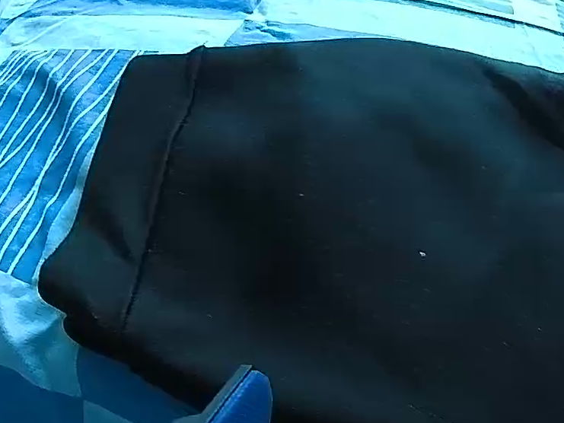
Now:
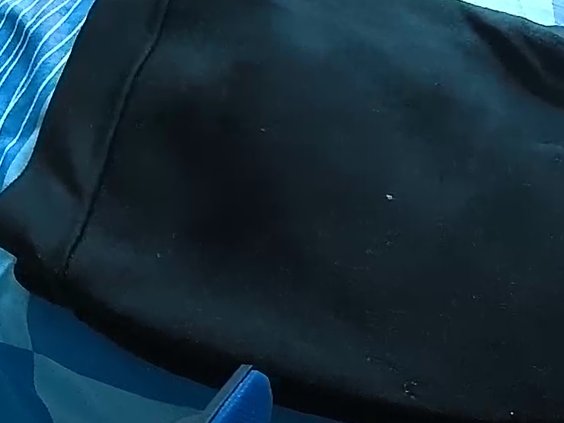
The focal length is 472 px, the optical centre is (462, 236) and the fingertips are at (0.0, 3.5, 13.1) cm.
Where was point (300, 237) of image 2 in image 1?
[341, 295]
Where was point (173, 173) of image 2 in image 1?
[218, 237]
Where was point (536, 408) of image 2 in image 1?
out of view
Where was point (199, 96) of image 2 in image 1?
[235, 163]
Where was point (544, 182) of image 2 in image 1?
[563, 230]
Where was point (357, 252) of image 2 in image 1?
[394, 307]
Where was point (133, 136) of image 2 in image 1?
[177, 203]
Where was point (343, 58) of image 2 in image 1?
[369, 120]
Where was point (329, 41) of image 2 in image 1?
[355, 103]
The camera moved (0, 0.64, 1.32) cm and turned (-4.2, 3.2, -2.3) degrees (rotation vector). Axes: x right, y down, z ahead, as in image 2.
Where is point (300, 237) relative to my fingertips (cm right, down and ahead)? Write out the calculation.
Match in image 1: (341, 295)
Lens distortion: too large to triangulate
Depth ≈ 14.2 cm
Right of the camera ≈ -5.1 cm
Down from the camera ≈ 0.0 cm
Offset = (right, down, depth) - fingertips = (-5.1, 0.0, 14.2) - (0.0, 3.5, 13.1) = (-5.1, -3.5, 1.1) cm
Between the fingers? no
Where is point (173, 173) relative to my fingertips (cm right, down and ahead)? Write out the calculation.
Match in image 1: (218, 237)
Lens distortion: too large to triangulate
Depth ≈ 13.7 cm
Right of the camera ≈ -9.8 cm
Down from the camera ≈ -2.1 cm
Offset = (right, down, depth) - fingertips = (-9.8, -2.1, 13.7) - (0.0, 3.5, 13.1) = (-9.8, -5.6, 0.6) cm
Between the fingers? no
